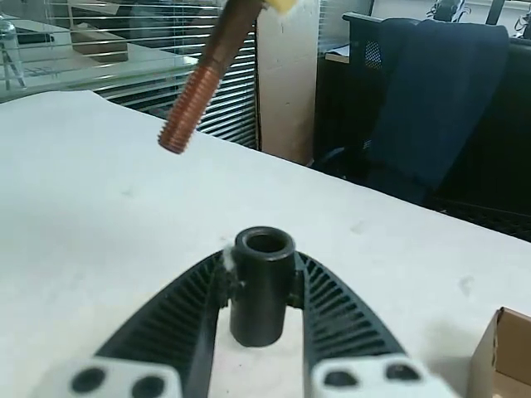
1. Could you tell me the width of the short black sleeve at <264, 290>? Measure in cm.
2.1 cm.
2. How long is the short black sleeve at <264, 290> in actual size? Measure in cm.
4.2 cm.
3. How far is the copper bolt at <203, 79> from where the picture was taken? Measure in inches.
4.2 in.
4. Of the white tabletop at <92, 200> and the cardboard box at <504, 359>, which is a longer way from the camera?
The white tabletop.
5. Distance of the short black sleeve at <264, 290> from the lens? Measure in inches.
4.6 in.
